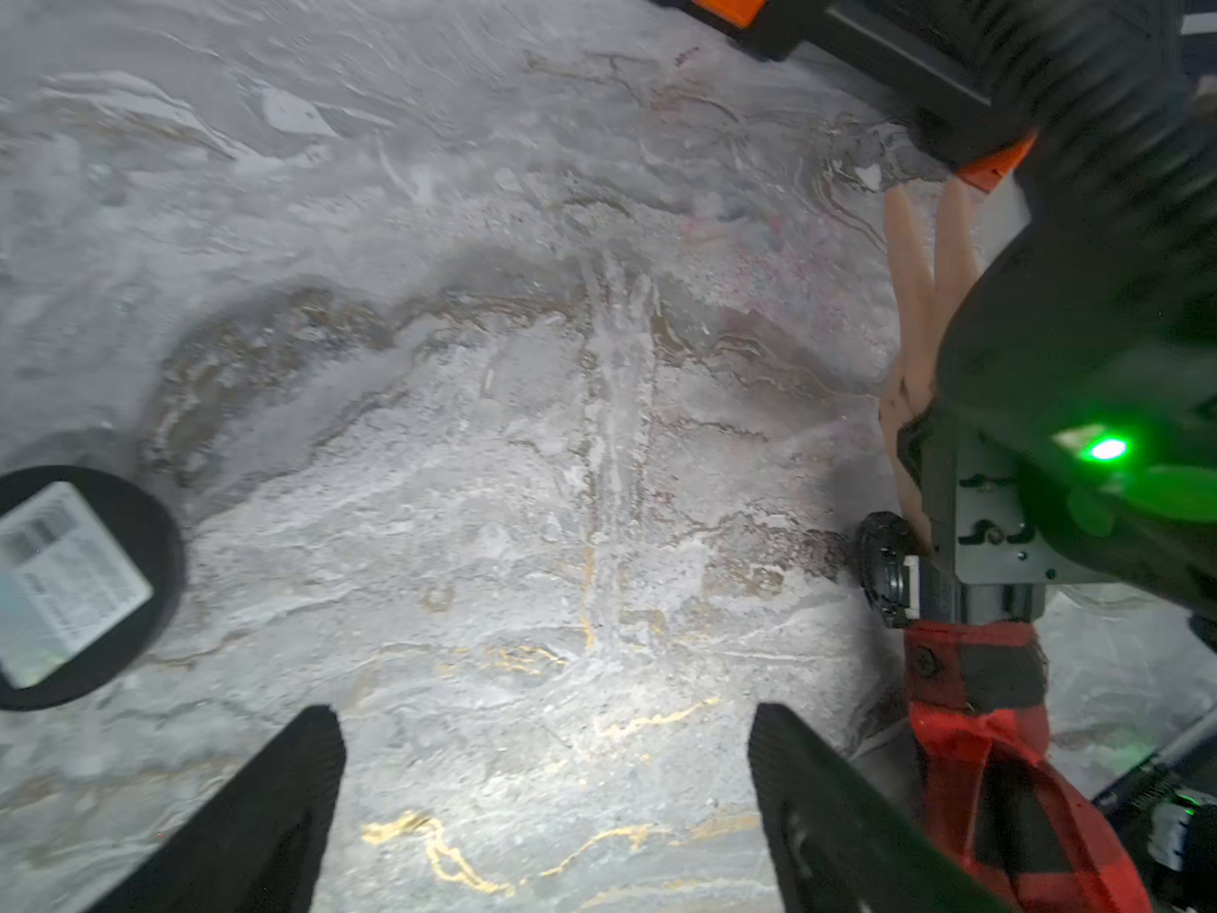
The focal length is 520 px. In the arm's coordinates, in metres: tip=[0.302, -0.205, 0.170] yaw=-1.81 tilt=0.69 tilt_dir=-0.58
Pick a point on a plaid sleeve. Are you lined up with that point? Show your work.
Plaid sleeve: pixel (1011, 777)
Where the gripper would land if lowered straight down: (462, 619)
Offset right in the picture ~ 0.228 m
Offset up in the picture ~ -0.062 m
Picture right, in the arm's axes = (cos(yaw), sin(yaw)) = (cos(-1.81), sin(-1.81)) = (-0.237, -0.972)
Picture up, in the arm's axes = (-sin(yaw), cos(yaw)) = (0.972, -0.237)
Move = offset right * picture right + offset up * picture up = 0.228 * (-0.237, -0.972) + (-0.062) * (0.972, -0.237) = (-0.114, -0.207) m
New position = tip + move = (0.302, -0.205) + (-0.114, -0.207) = (0.188, -0.412) m
Distance to move = sqrt((-0.114)**2 + (-0.207)**2) = 0.236 m
Lined up (within 0.02 m)? 0.236 >= 0.02, so no
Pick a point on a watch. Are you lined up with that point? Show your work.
Watch: pixel (884, 577)
Where the gripper would land if lowered straight down: (462, 619)
Offset right in the picture ~ 0.202 m
Offset up in the picture ~ 0.015 m
Picture right, in the arm's axes = (cos(yaw), sin(yaw)) = (cos(-1.81), sin(-1.81)) = (-0.237, -0.972)
Picture up, in the arm's axes = (-sin(yaw), cos(yaw)) = (0.972, -0.237)
Move = offset right * picture right + offset up * picture up = 0.202 * (-0.237, -0.972) + 0.015 * (0.972, -0.237) = (-0.033, -0.200) m
New position = tip + move = (0.302, -0.205) + (-0.033, -0.200) = (0.269, -0.405) m
Distance to move = sqrt((-0.033)**2 + (-0.200)**2) = 0.203 m
Lined up (within 0.02 m)? 0.203 >= 0.02, so no
